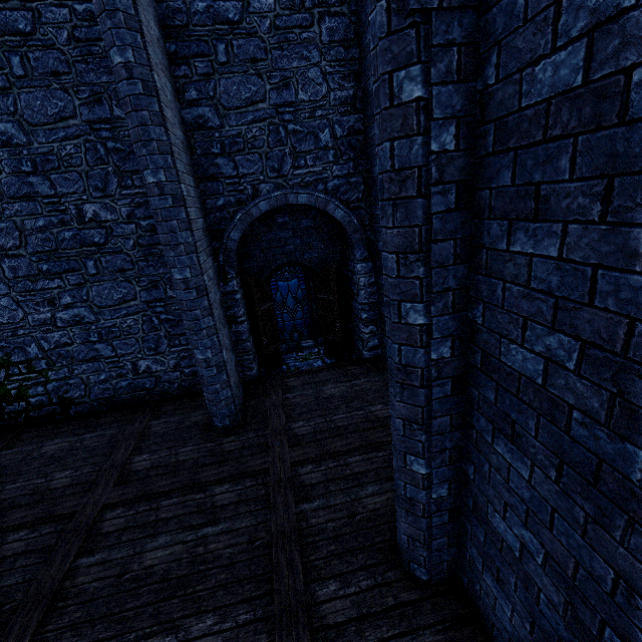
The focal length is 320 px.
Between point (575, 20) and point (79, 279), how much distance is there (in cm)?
822

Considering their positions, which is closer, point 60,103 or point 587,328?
point 587,328

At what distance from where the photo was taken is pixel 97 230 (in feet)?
21.5

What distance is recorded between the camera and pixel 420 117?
2006 millimetres

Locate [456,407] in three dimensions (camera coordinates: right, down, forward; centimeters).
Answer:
(118, 75, 278)

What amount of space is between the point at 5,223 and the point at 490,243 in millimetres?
8461

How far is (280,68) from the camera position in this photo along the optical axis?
20.3ft

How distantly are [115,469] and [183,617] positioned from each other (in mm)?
3157

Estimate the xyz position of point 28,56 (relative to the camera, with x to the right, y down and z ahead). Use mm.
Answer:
(-5049, -4564, 5543)

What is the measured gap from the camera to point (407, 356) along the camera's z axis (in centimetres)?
265

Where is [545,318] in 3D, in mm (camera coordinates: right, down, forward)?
(1246, -14, 1784)

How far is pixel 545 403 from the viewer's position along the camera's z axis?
189cm

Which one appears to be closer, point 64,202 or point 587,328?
point 587,328

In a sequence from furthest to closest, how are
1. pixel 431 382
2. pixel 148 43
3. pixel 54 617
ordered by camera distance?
pixel 148 43 → pixel 54 617 → pixel 431 382

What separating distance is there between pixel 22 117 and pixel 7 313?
12.6ft

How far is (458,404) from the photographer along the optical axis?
277cm

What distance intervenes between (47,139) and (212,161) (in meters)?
2.92

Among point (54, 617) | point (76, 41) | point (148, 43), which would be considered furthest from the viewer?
point (76, 41)

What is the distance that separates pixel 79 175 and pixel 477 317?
7502 mm

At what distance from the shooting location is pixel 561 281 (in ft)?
5.40

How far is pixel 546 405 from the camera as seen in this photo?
189 cm

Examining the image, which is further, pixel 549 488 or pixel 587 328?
pixel 549 488

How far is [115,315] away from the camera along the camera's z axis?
23.4ft
